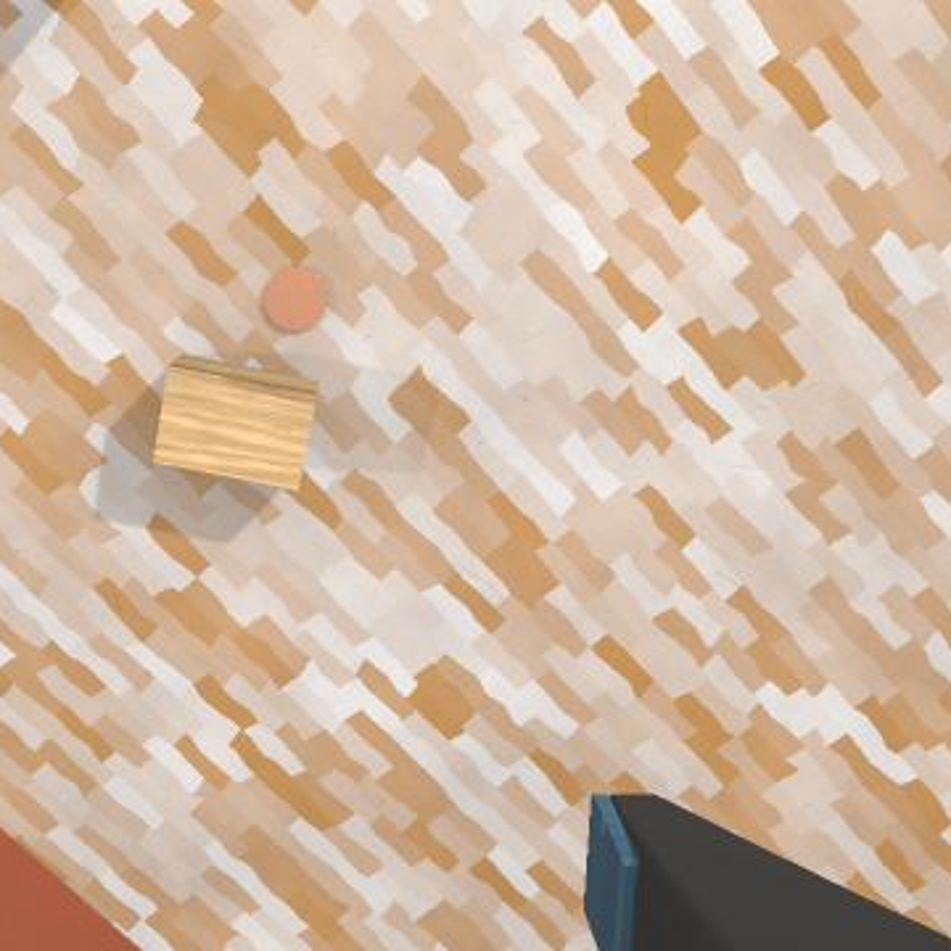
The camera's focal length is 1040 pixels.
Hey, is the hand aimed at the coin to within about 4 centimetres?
No
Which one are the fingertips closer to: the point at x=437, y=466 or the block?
The block
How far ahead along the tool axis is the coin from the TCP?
24 centimetres
